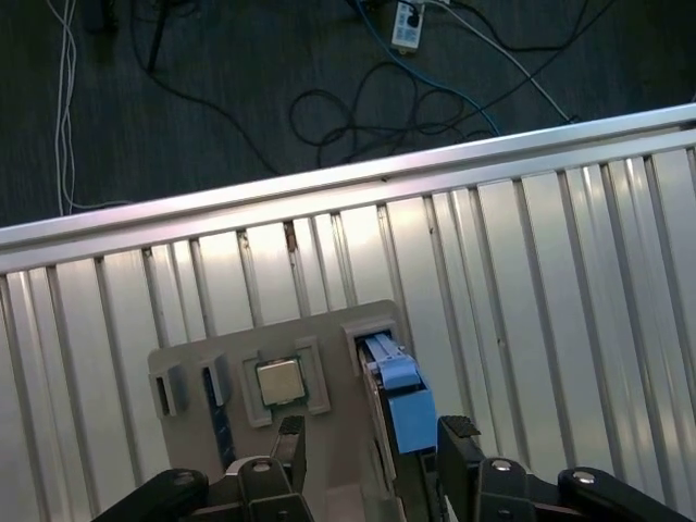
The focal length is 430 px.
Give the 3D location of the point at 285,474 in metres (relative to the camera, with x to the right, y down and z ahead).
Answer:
(-0.015, 0.053, 0.109)

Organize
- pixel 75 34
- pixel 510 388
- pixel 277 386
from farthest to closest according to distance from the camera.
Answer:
1. pixel 75 34
2. pixel 510 388
3. pixel 277 386

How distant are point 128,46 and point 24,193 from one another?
501 mm

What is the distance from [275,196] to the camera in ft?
1.194

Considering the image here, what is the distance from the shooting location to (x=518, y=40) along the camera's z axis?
1.242 metres

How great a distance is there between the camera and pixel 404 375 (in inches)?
7.83

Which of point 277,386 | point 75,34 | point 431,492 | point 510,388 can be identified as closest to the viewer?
point 431,492

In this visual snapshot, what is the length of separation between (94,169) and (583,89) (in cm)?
141.5

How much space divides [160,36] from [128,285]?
3.545 feet

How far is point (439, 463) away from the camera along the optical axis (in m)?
0.143

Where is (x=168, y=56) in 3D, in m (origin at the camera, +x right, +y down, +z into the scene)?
(-0.501, -0.594, 1.199)

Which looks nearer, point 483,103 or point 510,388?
point 510,388

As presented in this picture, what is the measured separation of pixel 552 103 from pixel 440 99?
0.327 metres

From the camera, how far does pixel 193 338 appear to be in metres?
0.355

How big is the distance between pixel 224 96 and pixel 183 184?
0.273 metres

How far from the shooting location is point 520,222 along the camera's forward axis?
0.371m

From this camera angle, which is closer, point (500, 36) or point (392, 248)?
point (392, 248)

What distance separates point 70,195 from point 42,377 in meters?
1.021

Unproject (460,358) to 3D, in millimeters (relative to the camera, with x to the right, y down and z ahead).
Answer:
(97, 77, 366)

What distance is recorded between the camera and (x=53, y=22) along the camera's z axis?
1189mm

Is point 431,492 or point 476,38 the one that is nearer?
point 431,492

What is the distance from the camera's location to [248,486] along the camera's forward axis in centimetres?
10.4

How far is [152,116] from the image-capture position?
3.916 feet
